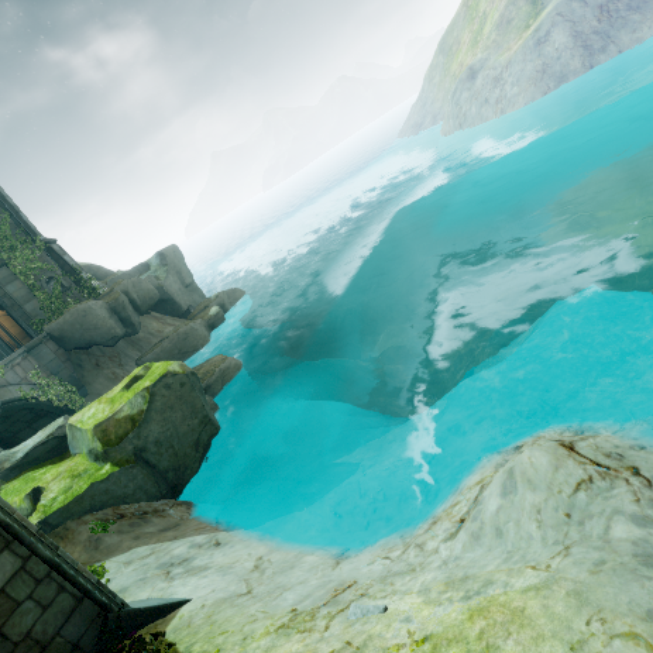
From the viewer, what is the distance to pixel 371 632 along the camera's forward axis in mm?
4478

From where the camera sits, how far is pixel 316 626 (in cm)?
503

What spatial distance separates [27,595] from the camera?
17.2ft

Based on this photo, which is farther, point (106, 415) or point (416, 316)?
point (416, 316)

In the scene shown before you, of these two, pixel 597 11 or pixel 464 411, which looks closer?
pixel 464 411

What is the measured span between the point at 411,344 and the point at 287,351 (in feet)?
30.3

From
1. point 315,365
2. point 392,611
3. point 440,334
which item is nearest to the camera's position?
point 392,611

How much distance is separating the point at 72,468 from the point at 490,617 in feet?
33.8

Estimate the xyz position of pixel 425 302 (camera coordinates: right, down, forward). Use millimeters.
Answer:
(7415, -1708, 33698)

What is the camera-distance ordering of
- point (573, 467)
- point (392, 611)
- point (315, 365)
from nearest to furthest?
point (392, 611), point (573, 467), point (315, 365)

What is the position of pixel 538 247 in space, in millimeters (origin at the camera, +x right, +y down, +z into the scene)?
(12357, -4537, 26303)

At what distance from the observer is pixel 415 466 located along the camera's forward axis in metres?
8.48

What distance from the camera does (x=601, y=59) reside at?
97.9 ft

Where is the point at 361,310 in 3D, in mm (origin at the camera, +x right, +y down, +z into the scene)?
(2763, -1111, 34883)

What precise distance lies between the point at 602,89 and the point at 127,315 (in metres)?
32.1

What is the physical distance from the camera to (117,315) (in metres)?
25.0

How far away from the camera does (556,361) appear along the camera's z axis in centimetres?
877

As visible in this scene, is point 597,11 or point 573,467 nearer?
point 573,467

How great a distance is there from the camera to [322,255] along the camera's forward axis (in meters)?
66.3

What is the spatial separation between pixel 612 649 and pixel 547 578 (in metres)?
0.98

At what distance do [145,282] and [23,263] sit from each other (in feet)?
20.5

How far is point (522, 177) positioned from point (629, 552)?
30165 millimetres

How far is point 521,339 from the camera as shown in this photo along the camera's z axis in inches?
507
